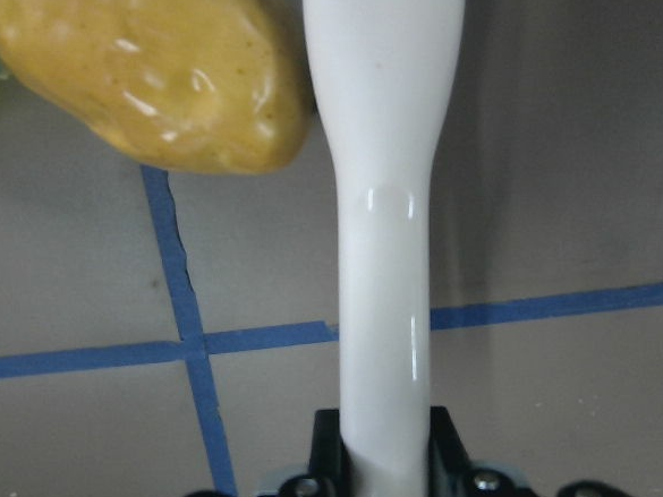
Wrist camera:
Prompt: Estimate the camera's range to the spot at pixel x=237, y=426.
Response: 9.0 inches

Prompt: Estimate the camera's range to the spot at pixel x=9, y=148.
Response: 7.4 inches

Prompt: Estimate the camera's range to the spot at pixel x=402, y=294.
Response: 5.3 inches

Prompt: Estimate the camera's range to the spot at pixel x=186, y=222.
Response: 7.8 inches

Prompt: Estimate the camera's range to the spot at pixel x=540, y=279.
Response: 8.2 inches

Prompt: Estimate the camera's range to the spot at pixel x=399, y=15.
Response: 5.1 inches

